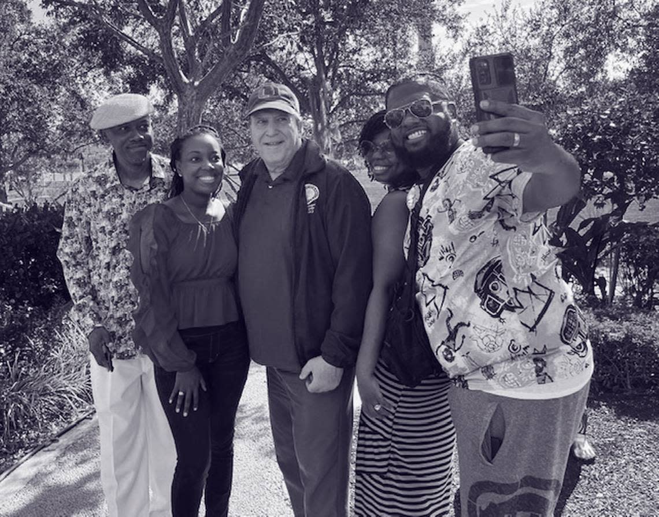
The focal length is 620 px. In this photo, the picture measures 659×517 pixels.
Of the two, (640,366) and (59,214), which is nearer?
(640,366)

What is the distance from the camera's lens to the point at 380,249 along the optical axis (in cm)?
220

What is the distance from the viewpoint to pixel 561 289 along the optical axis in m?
1.77

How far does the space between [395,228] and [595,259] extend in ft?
17.7

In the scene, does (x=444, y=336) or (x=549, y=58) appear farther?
(x=549, y=58)

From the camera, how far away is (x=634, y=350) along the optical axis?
4797 mm

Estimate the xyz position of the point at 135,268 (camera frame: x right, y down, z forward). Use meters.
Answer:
(-0.76, 0.04, 2.42)

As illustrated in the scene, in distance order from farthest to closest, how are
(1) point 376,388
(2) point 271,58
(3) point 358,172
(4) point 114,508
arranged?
1. (3) point 358,172
2. (2) point 271,58
3. (4) point 114,508
4. (1) point 376,388

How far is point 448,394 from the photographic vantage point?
1968 millimetres

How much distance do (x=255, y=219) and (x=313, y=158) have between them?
335 mm

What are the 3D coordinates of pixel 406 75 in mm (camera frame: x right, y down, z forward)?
(277, -656, 2219)

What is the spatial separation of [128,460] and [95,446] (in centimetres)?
128

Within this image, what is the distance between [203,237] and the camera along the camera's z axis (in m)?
2.54

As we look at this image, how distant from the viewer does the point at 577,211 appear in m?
6.92

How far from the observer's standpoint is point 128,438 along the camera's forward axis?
2867 millimetres

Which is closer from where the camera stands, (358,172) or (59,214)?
(59,214)

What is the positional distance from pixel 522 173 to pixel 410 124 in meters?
0.55

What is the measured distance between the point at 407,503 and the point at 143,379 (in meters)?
1.37

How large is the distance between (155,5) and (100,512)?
30.3 ft

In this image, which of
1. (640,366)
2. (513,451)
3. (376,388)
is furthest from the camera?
(640,366)

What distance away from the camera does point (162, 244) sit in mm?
2449

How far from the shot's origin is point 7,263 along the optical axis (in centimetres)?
572

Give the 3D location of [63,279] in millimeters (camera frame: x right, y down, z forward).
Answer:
(-2573, 198, 5980)
